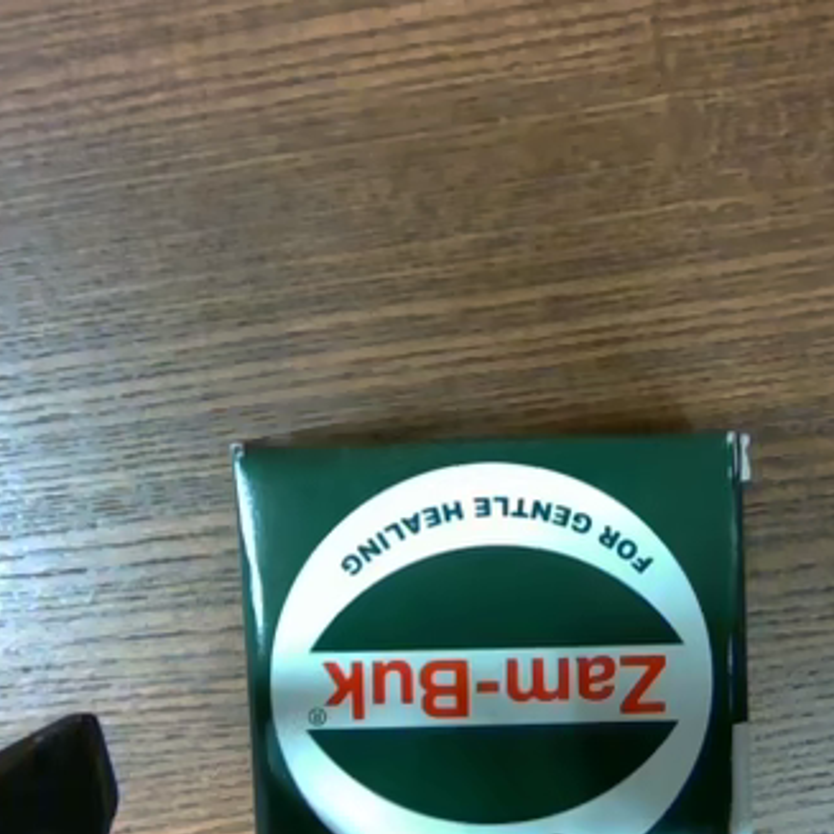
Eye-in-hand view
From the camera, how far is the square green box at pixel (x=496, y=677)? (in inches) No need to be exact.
roughly 4 inches
